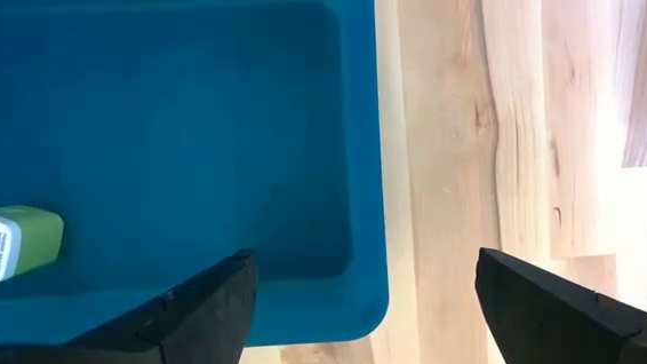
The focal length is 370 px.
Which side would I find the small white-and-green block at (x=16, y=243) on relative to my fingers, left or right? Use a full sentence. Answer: With respect to the fingers, the small white-and-green block at (x=16, y=243) is located on the left.
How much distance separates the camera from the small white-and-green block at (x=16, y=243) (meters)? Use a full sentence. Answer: The small white-and-green block at (x=16, y=243) has a depth from the camera of 0.186 m.
